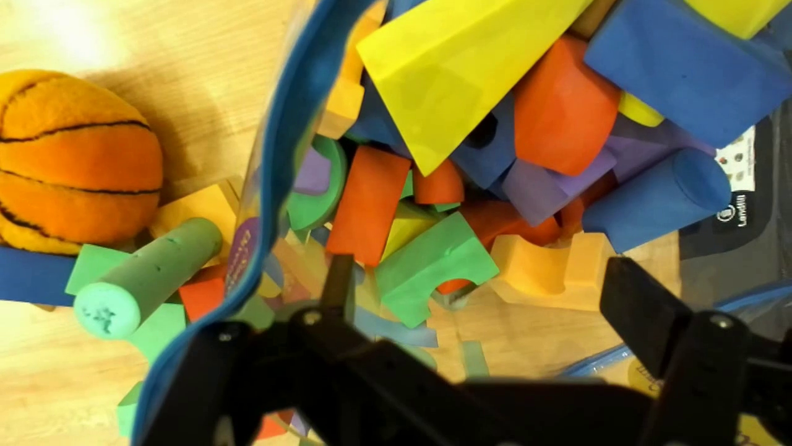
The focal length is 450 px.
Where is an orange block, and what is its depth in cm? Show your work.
Pixel: (567, 98)
Edges: (542, 167), (586, 42)
Span in pixels = sqrt((586 - 542)^2 + (167 - 42)^2) = 133 px
Actual span: about 6.0 cm
Depth = focal length * actual span / span in pixels = 450 * 6.0 / 133 = 20.3 cm
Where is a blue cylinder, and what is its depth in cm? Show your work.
Pixel: (677, 194)
Edges: (639, 174), (670, 231)
Span in pixels = sqrt((670 - 639)^2 + (231 - 174)^2) = 65 px
Actual span: about 3.6 cm
Depth = focal length * actual span / span in pixels = 450 * 3.6 / 65 = 24.9 cm
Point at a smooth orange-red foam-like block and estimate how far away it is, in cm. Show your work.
Pixel: (378, 172)
Edges: (342, 197), (394, 214)
Span in pixels = sqrt((394 - 342)^2 + (214 - 197)^2) = 55 px
Actual span: about 3.6 cm
Depth = focal length * actual span / span in pixels = 450 * 3.6 / 55 = 29.5 cm
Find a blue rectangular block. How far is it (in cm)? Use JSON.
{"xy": [710, 78], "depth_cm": 19.1}
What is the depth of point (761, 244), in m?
0.831
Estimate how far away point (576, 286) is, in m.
0.268
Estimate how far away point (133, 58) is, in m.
0.361
